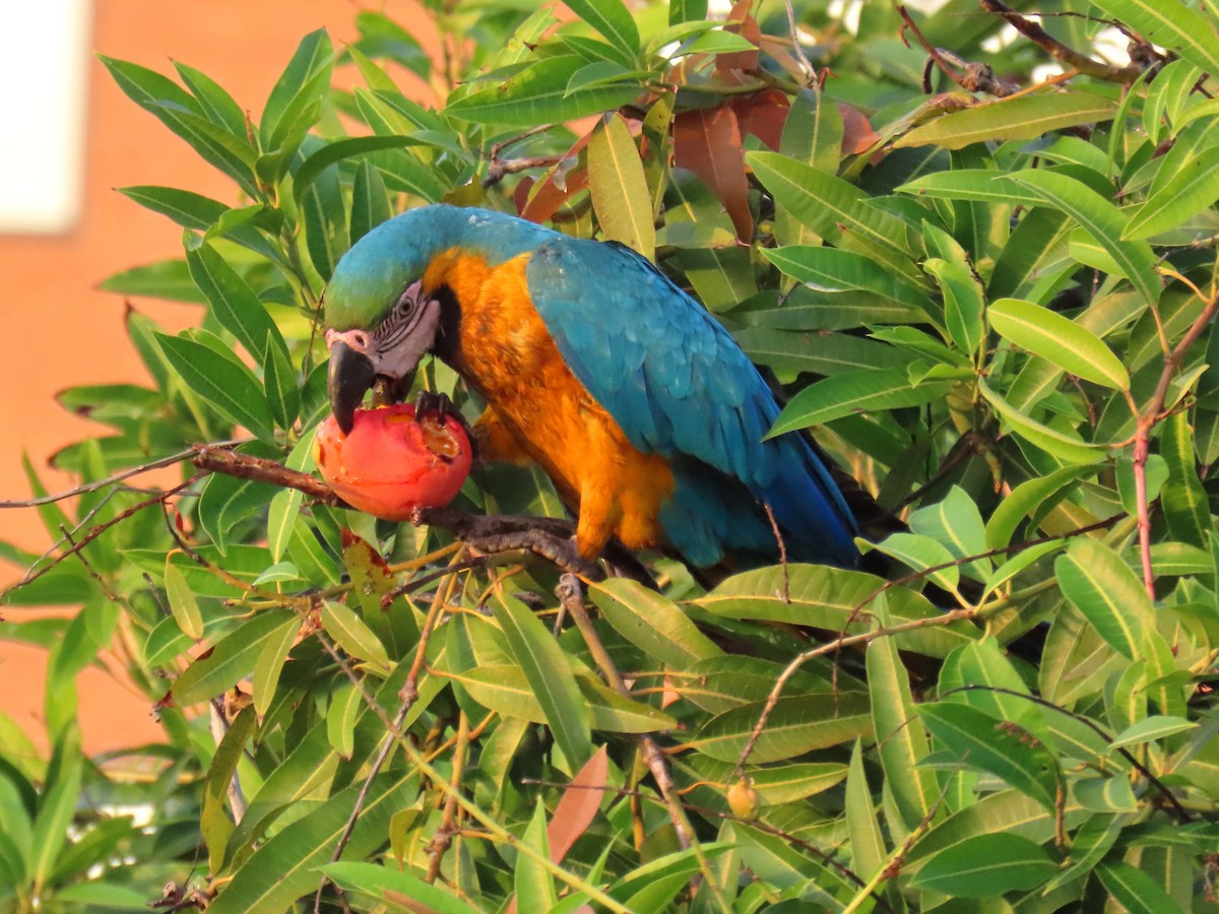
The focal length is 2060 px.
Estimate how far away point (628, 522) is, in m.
1.38
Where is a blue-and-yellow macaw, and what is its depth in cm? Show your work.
Pixel: (586, 384)
Endpoints: (353, 249), (853, 544)
Span in the image = √((853 − 353)² + (544 − 249)²) = 581 px
True span ≈ 38.5 cm
Depth = focal length × true span ÷ span in the image = 2060 × 38.5 ÷ 581 = 136.5 cm
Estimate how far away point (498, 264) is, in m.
1.38
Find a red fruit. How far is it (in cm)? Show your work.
Pixel: (394, 461)
Endpoints: (313, 455), (468, 462)
Span in the image = √((468 − 313)² + (462 − 455)²) = 155 px
True span ≈ 9.1 cm
Depth = focal length × true span ÷ span in the image = 2060 × 9.1 ÷ 155 = 120.9 cm
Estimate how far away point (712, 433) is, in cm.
135.5
